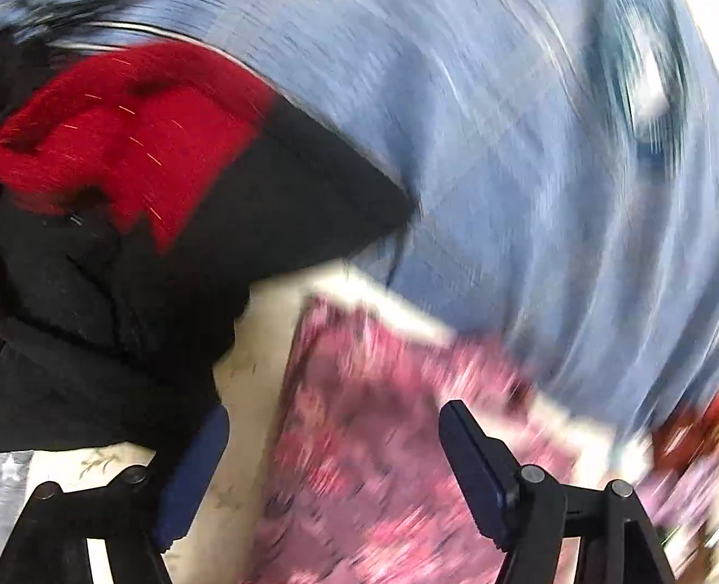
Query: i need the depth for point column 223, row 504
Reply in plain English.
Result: The distance between the lens and point column 223, row 504 is 0.135 m.
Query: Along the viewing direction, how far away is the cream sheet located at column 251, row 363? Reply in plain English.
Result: By my estimate, the cream sheet located at column 251, row 363 is 0.174 m from the camera.
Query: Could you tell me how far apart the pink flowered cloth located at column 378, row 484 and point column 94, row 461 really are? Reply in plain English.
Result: A string stretched from the pink flowered cloth located at column 378, row 484 to point column 94, row 461 would measure 0.159 m.
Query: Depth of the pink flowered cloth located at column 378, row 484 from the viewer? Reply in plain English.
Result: From where the picture was taken, the pink flowered cloth located at column 378, row 484 is about 0.181 m away.
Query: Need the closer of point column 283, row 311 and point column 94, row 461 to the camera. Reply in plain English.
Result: In this photo, of point column 283, row 311 and point column 94, row 461, the one closer to the camera is point column 94, row 461.
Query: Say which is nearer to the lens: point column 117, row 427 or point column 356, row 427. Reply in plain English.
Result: Of point column 117, row 427 and point column 356, row 427, the one in front from the camera's view is point column 117, row 427.
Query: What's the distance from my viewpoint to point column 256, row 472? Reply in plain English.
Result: The distance between the lens and point column 256, row 472 is 0.152 m.
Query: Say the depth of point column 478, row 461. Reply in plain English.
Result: From the lens, point column 478, row 461 is about 0.081 m away.
